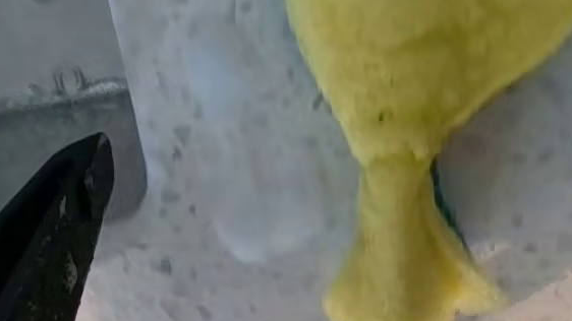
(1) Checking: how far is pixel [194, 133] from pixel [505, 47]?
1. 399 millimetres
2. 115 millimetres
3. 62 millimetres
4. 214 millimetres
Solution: 3
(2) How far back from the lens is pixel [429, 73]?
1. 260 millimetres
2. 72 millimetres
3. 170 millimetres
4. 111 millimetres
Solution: 4
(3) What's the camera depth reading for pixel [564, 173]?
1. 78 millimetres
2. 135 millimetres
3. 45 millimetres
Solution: 2
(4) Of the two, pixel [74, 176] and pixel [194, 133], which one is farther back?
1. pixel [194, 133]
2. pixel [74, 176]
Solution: 1
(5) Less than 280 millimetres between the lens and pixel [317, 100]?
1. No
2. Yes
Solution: 2
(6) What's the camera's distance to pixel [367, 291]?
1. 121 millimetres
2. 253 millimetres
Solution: 1
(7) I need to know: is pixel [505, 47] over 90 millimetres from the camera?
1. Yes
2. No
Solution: 1
